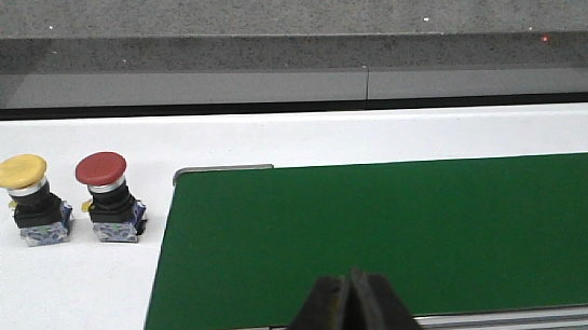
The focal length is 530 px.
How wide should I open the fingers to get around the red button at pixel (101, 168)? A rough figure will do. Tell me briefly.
4 cm, roughly.
